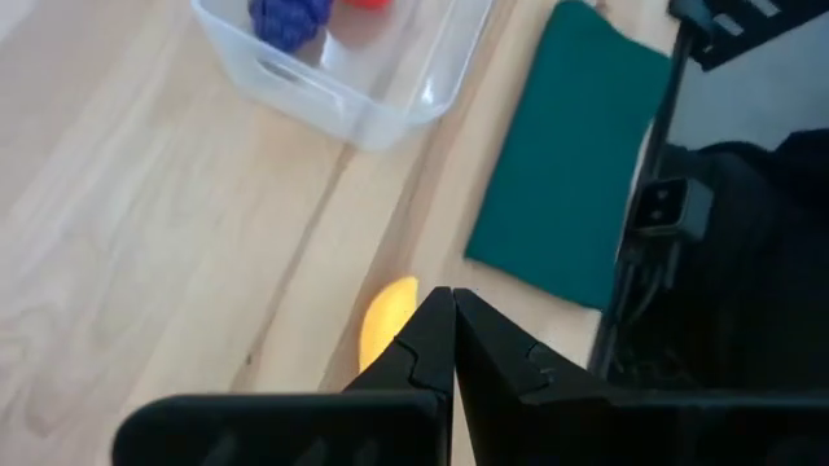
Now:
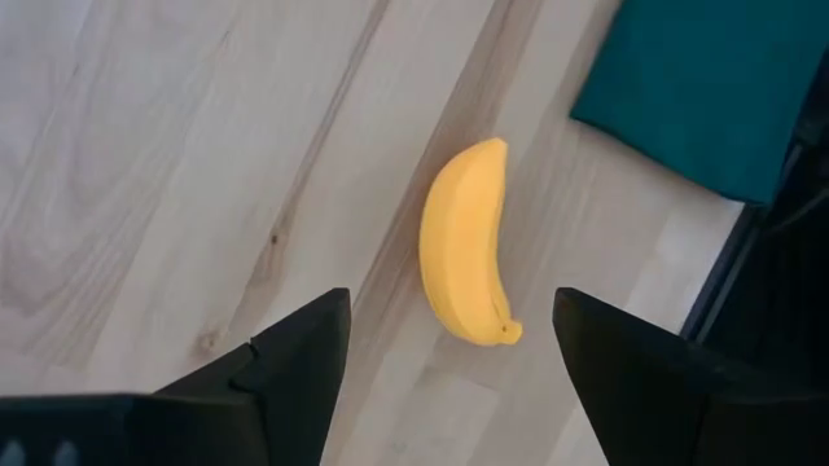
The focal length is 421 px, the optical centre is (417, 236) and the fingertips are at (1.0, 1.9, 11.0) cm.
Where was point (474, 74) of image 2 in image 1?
[393, 234]
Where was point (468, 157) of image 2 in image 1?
[391, 291]
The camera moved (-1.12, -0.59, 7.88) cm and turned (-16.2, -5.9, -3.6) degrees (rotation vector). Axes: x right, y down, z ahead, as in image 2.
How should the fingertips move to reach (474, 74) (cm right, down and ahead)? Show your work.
Same point in image 1: (393, 234)
Lens distortion: small
Corrected for the turn = (393, 234) rotated by (16.2, 5.9, 3.6) degrees = (441, 111)
Parallax in y = 111 − 74 = 37 px
Pixels from centre = 111 − 236 = -125 px
Depth = (focal length × move down − pixels from centre × move ahead) / parallax = (421 × (-0.59) − (-125) × 7.88) / 37 = (-248.39 − (-985)) / 37 = 736.61 / 37 = 19.9 cm
Right of the camera = (x − centre x) × depth / focal length = (474 − 417) × 19.9 / 421 = 2.7 cm
Down from the camera = (y − centre y) × depth / focal length = (74 − 236) × 19.9 / 421 = -7.7 cm
From the fingertips = (right, down, depth) − fingertips = (2.7, -7.7, 19.9) − (1.0, 1.9, 11.0) = (1.7, -9.6, 8.9) cm
Between the fingers? no
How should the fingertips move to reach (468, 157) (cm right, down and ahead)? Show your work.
Same point in image 1: (391, 291)
Lens distortion: small
Corrected for the turn = (391, 291) rotated by (16.2, 5.9, 3.6) degrees = (435, 171)
Parallax in x = 435 − 468 = -33 px
Pixels from centre = 435 − 417 = 18 px
Depth = (focal length × move right − pixels from centre × move ahead) / parallax = (421 × (-1.12) − 18 × 7.88) / (-33) = (-471.52 − 141.84) / (-33) = -613.36 / (-33) = 18.6 cm
Right of the camera = (x − centre x) × depth / focal length = (468 − 417) × 18.6 / 421 = 2.3 cm
Down from the camera = (y − centre y) × depth / focal length = (157 − 236) × 18.6 / 421 = -3.5 cm
From the fingertips = (right, down, depth) − fingertips = (2.3, -3.5, 18.6) − (1.0, 1.9, 11.0) = (1.3, -5.4, 7.6) cm
Between the fingers? no
